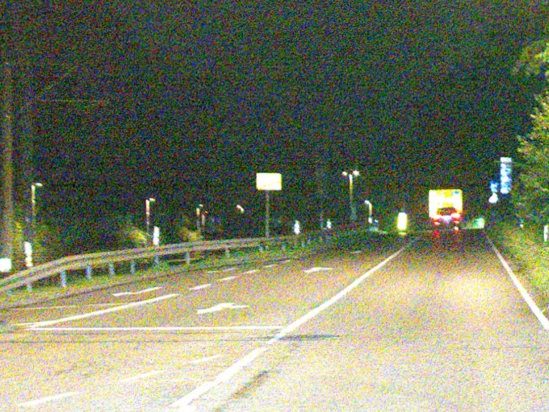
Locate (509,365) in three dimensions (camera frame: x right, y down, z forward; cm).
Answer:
(255, 172, 2476)

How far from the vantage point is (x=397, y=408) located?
19159 millimetres

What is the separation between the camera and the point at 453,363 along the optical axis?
25221 mm

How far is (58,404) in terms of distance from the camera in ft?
64.4

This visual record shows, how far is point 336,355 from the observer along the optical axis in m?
27.0

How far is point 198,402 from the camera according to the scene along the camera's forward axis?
65.4 feet

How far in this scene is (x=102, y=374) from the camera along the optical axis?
2351cm

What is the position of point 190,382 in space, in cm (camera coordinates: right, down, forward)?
(-82, 172, 2240)

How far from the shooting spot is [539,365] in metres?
24.7

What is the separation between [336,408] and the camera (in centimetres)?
1927

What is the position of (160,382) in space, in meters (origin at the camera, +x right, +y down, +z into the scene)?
(-1.12, 1.72, 22.46)

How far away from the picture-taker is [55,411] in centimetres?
1882
